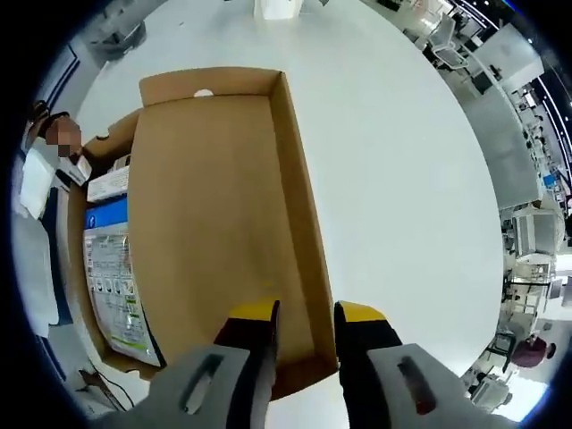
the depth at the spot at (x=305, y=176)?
143 millimeters
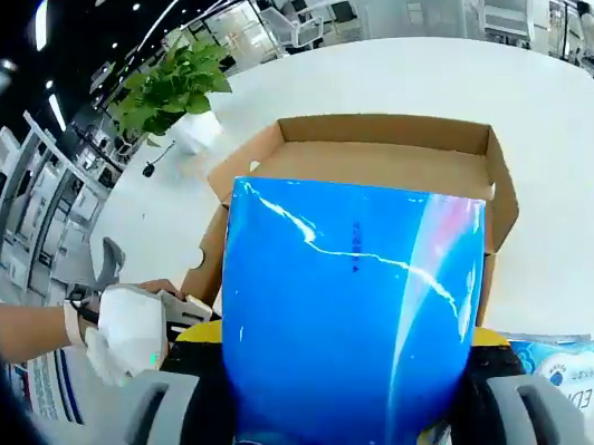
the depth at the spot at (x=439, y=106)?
326 millimeters
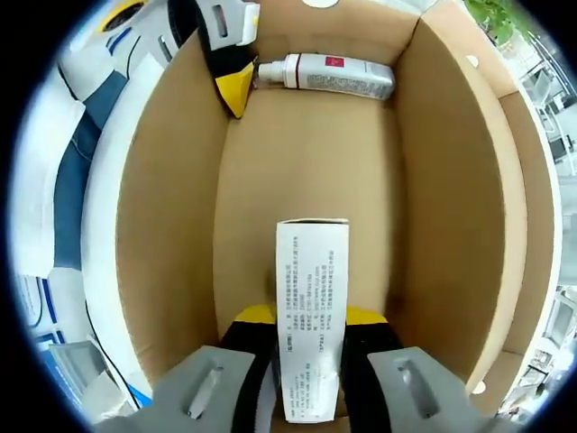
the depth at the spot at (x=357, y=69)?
111 millimeters
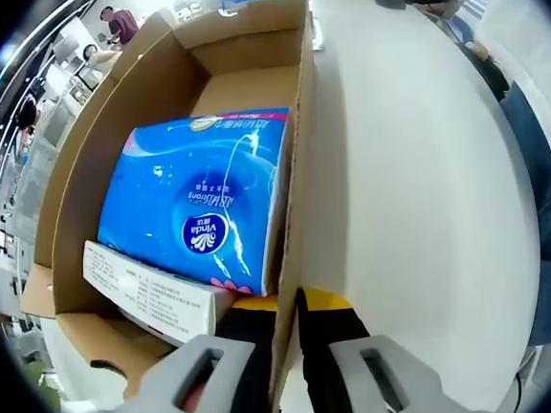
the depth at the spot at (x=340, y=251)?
127 millimeters
